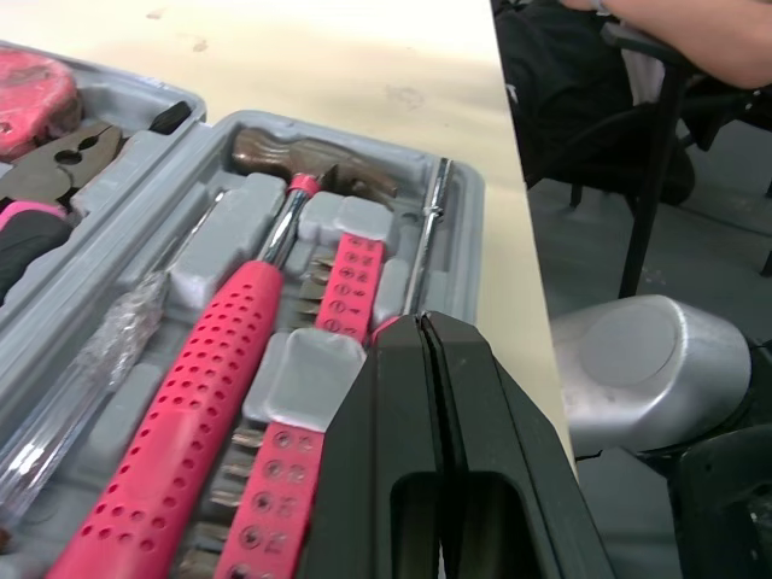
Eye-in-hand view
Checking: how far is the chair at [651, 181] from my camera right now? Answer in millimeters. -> approximately 801 mm
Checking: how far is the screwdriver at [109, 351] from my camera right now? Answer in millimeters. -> approximately 130 mm
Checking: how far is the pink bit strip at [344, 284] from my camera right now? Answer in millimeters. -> approximately 156 mm
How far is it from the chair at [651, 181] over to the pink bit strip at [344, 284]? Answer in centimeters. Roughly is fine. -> approximately 82 cm
